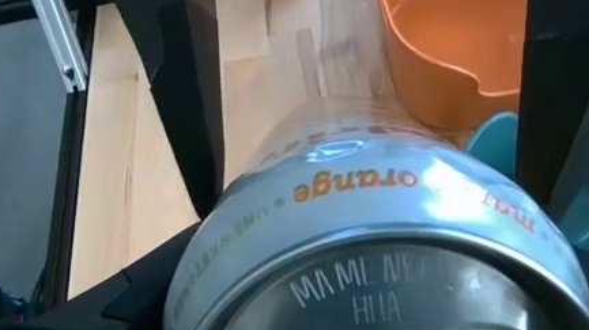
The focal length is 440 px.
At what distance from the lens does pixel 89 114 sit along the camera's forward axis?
0.45 m

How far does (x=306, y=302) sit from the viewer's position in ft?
0.19

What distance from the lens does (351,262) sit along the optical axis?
0.06 metres

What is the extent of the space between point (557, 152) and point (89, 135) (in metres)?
0.43

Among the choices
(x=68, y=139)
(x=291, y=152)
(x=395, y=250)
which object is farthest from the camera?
(x=68, y=139)

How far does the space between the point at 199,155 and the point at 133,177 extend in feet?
1.08

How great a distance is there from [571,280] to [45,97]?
0.57 m

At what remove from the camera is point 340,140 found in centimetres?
7.6

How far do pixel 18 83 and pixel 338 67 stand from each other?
1.270 feet

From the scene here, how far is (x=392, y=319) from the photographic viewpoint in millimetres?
56

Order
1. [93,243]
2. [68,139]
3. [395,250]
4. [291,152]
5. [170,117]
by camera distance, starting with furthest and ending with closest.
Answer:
[68,139] > [93,243] > [170,117] > [291,152] > [395,250]

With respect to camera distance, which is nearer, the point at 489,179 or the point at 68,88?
the point at 489,179

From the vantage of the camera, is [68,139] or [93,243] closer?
[93,243]

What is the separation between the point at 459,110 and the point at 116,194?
0.31 m

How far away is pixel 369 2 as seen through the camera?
453mm

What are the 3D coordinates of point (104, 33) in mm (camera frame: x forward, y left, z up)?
(497, 212, 148)

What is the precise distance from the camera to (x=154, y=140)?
42.7 centimetres

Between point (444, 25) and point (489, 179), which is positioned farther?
point (444, 25)

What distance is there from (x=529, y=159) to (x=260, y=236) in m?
0.08

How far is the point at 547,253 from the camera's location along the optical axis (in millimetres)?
59

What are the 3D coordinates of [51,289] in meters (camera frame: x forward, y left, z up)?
(0.379, 0.205, -0.105)

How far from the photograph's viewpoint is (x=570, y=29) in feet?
0.31

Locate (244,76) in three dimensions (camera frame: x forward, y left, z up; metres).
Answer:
(0.440, 0.050, 0.088)
